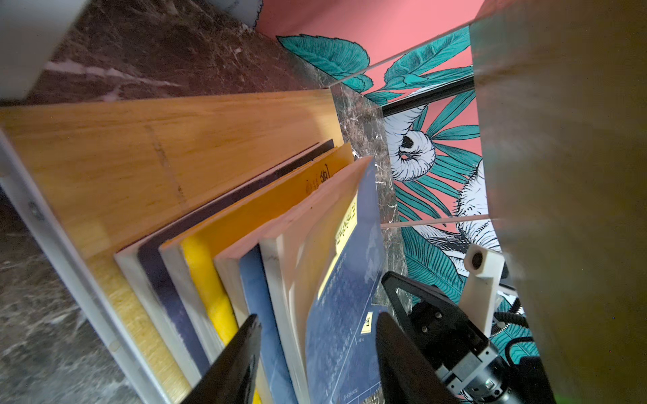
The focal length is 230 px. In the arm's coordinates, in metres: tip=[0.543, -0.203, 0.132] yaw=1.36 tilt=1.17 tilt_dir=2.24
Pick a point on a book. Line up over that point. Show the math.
Book: pixel (194, 351)
Where the gripper would land: (274, 321)
Error right in the image ≈ -0.015 m
Error up in the image ≈ -0.013 m
Image right, in the arm's axes = (cos(yaw), sin(yaw)) = (cos(1.36), sin(1.36)) = (0.209, 0.978)
Image up, in the arm's axes = (-sin(yaw), cos(yaw)) = (-0.978, 0.209)
Move = error right × image right + error up × image up = -0.015 × (0.209, 0.978) + (-0.013) × (-0.978, 0.209) = (0.010, -0.017) m
Target = tip + move = (0.543, -0.203) + (0.010, -0.017) = (0.553, -0.220) m
Distance to move = √(0.010² + (-0.017)²) = 0.01972 m
Lined up to begin with (within 0.02 m)? 0.01972 < 0.02, so yes
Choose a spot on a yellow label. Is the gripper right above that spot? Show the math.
Yellow label: pixel (347, 226)
Where the gripper would land: (274, 321)
Error right in the image ≈ 0.071 m
Error up in the image ≈ 0.052 m
Image right, in the arm's axes = (cos(yaw), sin(yaw)) = (cos(1.36), sin(1.36)) = (0.209, 0.978)
Image up, in the arm's axes = (-sin(yaw), cos(yaw)) = (-0.978, 0.209)
Move = error right × image right + error up × image up = 0.071 × (0.209, 0.978) + 0.052 × (-0.978, 0.209) = (-0.036, 0.080) m
Target = tip + move = (0.543, -0.203) + (-0.036, 0.080) = (0.507, -0.123) m
Distance to move = √((-0.036)² + 0.080²) = 0.088 m
Lined up (within 0.02 m)? 0.088 ≥ 0.02, so no
